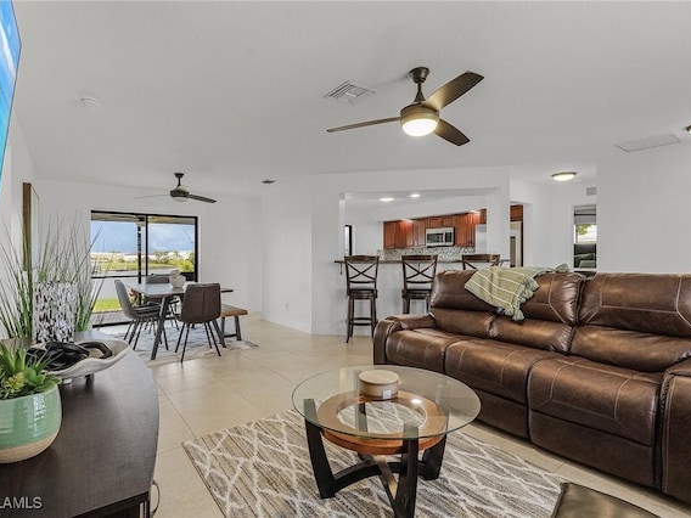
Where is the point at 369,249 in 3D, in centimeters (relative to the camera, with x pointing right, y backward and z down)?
(64, -982, -25)

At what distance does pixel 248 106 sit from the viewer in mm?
2972

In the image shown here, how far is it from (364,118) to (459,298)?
1.83m

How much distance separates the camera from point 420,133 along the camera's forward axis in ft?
8.33

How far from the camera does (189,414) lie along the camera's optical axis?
9.06 ft

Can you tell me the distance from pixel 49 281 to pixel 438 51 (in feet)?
7.65

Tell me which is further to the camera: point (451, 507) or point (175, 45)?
point (175, 45)

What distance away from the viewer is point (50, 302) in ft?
4.93

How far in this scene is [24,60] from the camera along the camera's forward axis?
7.41 ft

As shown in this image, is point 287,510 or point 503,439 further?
point 503,439

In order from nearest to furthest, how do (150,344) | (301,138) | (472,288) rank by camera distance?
1. (472,288)
2. (301,138)
3. (150,344)

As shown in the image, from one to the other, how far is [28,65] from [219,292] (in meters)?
2.69

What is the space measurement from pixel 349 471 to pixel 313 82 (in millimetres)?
2432

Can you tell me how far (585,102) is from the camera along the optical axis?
2.97 metres

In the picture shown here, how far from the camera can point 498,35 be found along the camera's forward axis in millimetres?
2033

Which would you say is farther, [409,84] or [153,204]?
[153,204]

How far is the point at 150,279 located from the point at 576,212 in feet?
23.8

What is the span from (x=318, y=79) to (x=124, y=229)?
553cm

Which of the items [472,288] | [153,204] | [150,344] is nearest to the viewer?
[472,288]

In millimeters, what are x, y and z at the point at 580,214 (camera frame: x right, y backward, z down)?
(4164, -6444, -787)

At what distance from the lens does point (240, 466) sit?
2.06 meters

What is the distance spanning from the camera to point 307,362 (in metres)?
4.07

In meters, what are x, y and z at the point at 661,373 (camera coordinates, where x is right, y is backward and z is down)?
(1.79, -2.06, 0.65)
